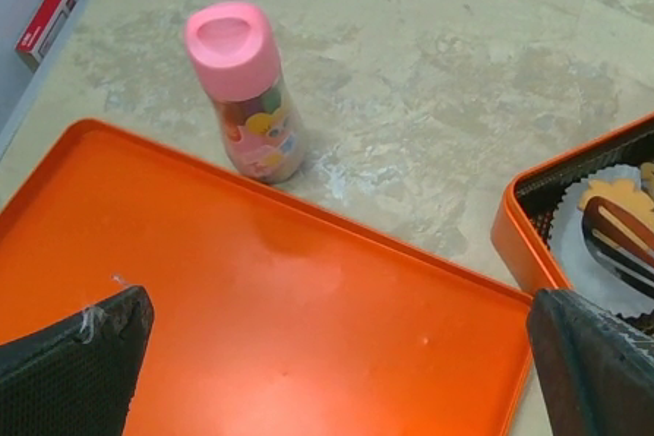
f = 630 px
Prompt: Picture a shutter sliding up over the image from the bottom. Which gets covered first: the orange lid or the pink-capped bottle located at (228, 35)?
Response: the orange lid

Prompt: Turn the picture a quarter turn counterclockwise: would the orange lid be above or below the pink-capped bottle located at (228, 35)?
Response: above

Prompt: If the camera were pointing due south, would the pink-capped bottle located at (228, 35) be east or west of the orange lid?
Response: east

